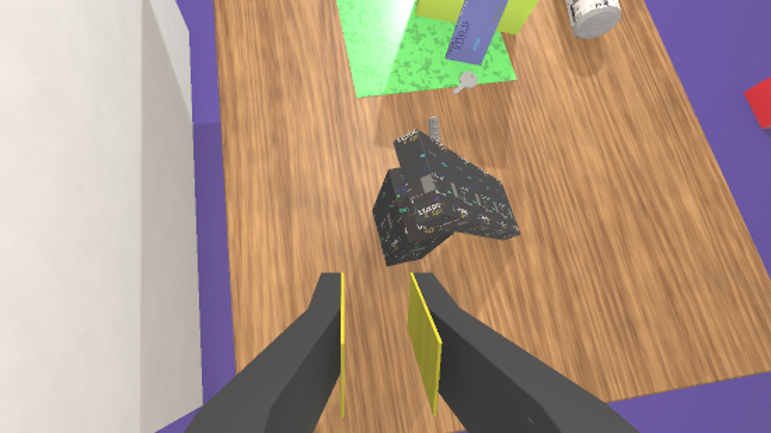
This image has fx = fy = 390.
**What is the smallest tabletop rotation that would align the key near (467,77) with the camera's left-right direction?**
approximately 45 degrees

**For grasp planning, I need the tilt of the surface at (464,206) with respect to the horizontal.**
approximately 49 degrees

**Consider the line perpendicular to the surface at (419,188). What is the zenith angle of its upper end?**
approximately 41 degrees

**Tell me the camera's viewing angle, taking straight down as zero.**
approximately 19 degrees

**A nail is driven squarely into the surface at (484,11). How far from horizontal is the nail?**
approximately 20 degrees

